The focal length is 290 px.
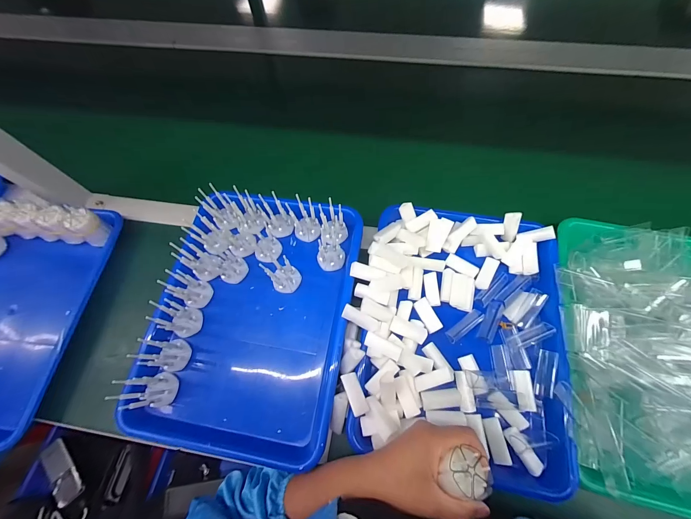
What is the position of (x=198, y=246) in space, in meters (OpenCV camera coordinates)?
(-0.207, -0.019, 0.415)

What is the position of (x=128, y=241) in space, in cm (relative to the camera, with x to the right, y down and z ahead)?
(-34.8, -2.9, 47.0)

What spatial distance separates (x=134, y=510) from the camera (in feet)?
1.929

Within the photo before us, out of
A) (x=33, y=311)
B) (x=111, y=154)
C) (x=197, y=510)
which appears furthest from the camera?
(x=111, y=154)

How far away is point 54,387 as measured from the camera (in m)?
0.383

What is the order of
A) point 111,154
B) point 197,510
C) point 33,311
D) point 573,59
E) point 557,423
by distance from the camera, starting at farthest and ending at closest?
point 573,59 > point 111,154 > point 33,311 > point 557,423 > point 197,510

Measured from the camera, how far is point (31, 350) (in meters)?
0.407

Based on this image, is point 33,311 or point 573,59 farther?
point 573,59

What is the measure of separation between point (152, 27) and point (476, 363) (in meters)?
0.937

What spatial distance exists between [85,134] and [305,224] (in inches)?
23.46

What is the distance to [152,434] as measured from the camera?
344mm

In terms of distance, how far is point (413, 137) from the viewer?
3.186 ft

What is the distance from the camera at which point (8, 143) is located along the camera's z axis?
39.6cm

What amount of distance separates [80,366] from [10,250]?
233 mm

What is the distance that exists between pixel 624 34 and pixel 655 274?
1754 mm

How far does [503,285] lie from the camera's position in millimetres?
412

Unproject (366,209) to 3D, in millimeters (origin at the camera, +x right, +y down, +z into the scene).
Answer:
(49, -116, 679)

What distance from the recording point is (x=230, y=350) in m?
0.387

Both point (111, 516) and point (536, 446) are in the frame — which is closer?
point (536, 446)

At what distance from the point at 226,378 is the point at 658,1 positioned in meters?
2.162

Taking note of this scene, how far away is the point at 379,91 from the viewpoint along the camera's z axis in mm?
919

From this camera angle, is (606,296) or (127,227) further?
(127,227)

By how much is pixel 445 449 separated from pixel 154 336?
359mm
